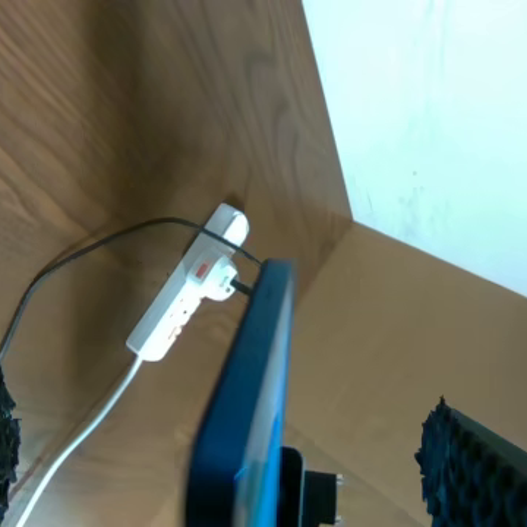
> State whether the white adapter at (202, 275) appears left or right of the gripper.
left
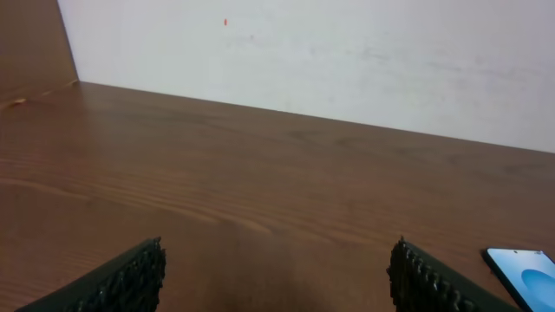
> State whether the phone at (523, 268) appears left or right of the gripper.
right
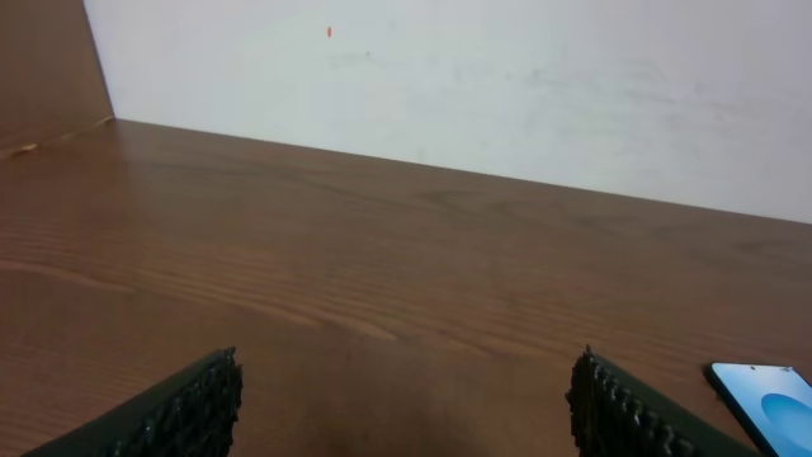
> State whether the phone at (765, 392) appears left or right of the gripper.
right
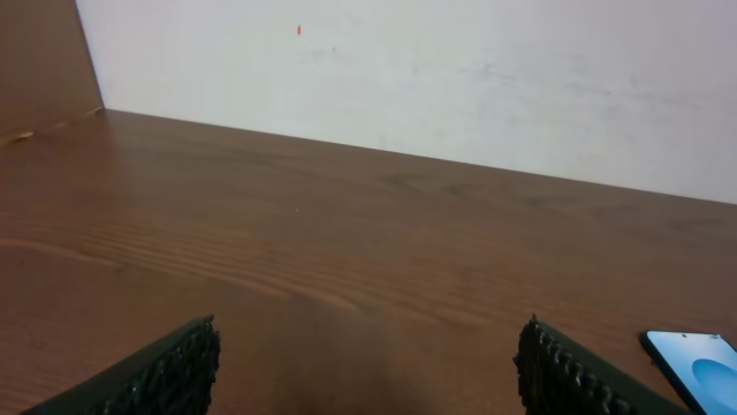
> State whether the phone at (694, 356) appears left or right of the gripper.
right
